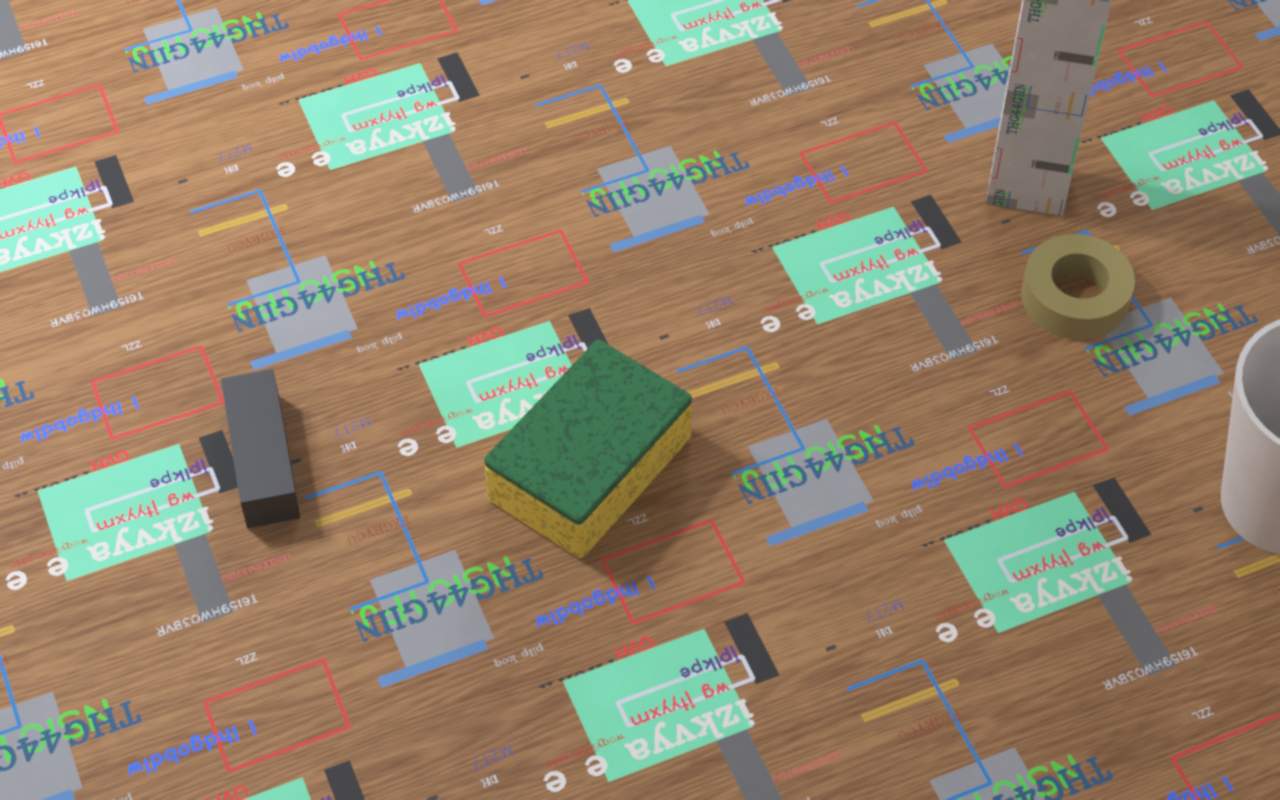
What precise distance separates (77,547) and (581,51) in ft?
1.433

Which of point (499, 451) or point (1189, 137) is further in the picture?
point (1189, 137)

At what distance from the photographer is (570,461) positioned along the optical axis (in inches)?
46.73

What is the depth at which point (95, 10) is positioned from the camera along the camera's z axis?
142.9 centimetres

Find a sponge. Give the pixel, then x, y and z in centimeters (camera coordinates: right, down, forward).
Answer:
(588, 448), at (-2.6, 2.5, 119.2)

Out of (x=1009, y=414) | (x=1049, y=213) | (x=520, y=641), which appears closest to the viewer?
(x=520, y=641)

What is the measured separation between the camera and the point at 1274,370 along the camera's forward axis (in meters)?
1.181

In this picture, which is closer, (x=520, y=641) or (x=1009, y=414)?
(x=520, y=641)

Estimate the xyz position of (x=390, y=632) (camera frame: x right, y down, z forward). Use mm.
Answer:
(-126, 118, 1173)

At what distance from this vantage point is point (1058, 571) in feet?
3.916

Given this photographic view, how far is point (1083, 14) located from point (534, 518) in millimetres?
386

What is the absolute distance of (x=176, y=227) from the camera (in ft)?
4.356

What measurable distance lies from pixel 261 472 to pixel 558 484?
0.156m

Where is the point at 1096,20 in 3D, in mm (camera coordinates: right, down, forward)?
(237, -197, 1205)

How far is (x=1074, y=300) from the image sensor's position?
1.272 metres

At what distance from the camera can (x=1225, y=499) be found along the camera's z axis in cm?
120.5

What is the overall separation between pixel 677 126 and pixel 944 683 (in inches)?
15.53

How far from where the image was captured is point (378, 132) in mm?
1370
